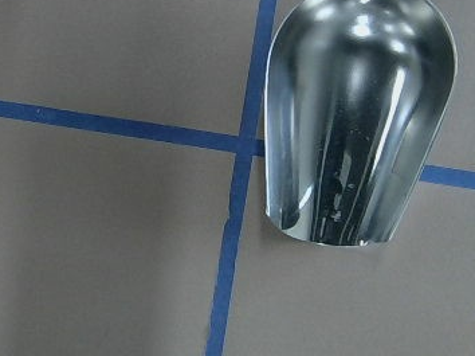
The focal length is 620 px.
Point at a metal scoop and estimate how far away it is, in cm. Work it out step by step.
Location: (360, 124)
Edges: (300, 3), (456, 55)
Size in the image = √((456 − 300)² + (55 − 3)²) = 164 px
True size ≈ 8.4 cm
Distance from the camera = focal length × true size ÷ size in the image = 620 × 8.4 ÷ 164 = 31.8 cm
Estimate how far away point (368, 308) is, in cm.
35.5
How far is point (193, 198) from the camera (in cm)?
36.5
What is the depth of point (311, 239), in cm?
34.7
